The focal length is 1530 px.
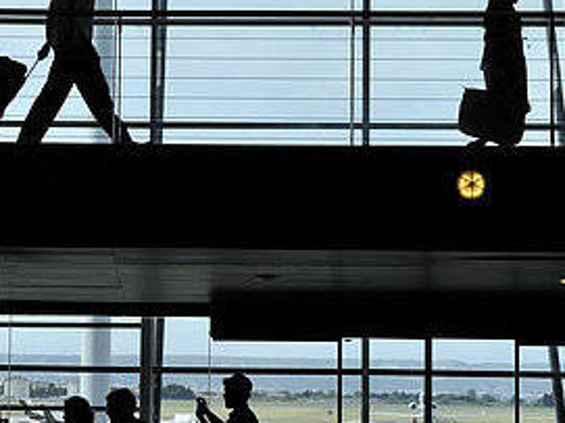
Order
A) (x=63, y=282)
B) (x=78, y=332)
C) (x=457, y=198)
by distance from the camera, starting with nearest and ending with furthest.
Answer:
(x=457, y=198), (x=63, y=282), (x=78, y=332)

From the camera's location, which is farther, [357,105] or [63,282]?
[357,105]

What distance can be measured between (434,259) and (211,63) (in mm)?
9129

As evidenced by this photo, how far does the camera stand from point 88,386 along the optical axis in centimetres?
1828

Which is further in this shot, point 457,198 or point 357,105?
point 357,105

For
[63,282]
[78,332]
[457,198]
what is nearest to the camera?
[457,198]

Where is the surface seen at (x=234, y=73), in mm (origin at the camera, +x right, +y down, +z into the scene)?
(-619, -1773, 19694)

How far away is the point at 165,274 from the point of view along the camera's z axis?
12.4 m

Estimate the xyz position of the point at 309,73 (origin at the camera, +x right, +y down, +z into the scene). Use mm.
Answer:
(348, -1784, 19893)

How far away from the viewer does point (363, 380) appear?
1814 centimetres

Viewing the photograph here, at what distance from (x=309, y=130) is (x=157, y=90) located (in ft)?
6.95

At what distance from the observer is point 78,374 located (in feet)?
60.0

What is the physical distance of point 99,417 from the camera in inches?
748

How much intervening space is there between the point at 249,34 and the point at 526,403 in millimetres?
5626

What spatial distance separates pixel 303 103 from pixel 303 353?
3829 mm

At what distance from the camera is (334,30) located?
20.4m

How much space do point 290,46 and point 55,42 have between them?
874cm

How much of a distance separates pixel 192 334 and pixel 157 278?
5529mm

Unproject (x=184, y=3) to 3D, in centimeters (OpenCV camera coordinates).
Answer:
(-129, -275, 2010)

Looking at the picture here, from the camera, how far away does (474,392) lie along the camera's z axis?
59.3 feet

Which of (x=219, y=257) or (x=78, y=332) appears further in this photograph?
(x=78, y=332)

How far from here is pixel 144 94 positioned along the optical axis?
19293 millimetres

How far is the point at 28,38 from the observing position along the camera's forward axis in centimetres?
1974
